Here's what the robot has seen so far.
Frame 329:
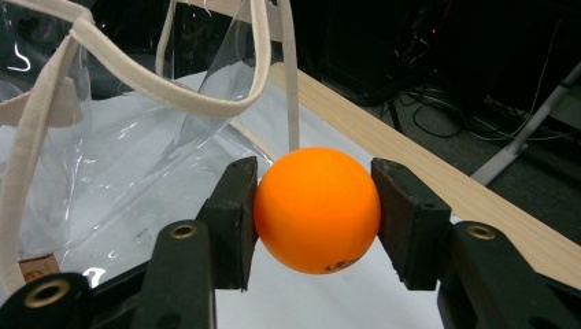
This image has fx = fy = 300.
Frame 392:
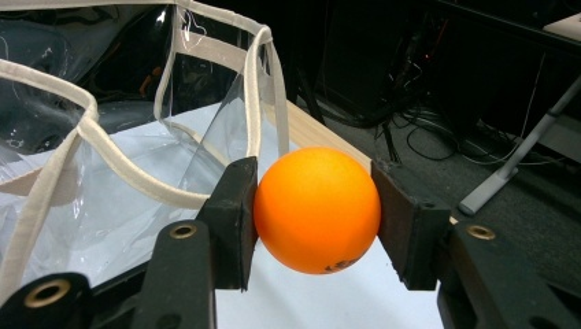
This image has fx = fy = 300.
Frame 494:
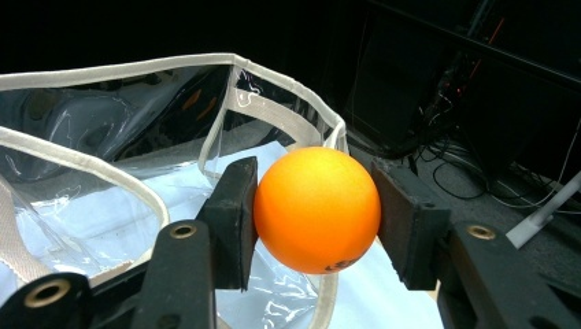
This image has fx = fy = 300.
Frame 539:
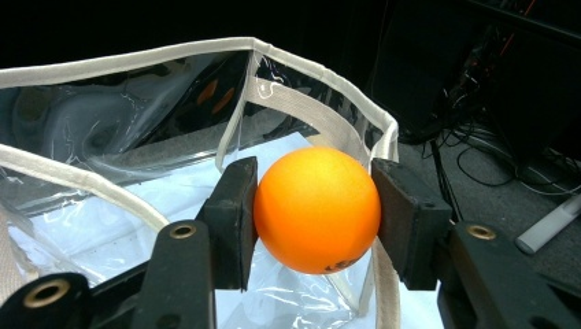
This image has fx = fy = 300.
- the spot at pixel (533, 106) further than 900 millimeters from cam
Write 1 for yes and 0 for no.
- 1
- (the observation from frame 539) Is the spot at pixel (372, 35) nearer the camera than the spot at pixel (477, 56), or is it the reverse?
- The spot at pixel (372, 35).
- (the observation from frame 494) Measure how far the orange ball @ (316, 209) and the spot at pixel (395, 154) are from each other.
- 1622 millimeters.
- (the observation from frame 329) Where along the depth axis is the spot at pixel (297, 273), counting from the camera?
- 252 millimeters.
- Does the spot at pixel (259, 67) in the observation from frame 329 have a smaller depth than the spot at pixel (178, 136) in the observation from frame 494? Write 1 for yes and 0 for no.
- 1
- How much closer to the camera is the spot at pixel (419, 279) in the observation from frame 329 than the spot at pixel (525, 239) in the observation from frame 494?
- 1186 millimeters.
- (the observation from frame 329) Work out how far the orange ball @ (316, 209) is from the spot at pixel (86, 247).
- 258 millimeters.
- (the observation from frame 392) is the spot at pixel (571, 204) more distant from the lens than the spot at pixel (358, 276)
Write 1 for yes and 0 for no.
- 1
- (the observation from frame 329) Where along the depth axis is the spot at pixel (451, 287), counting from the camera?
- 67 millimeters.
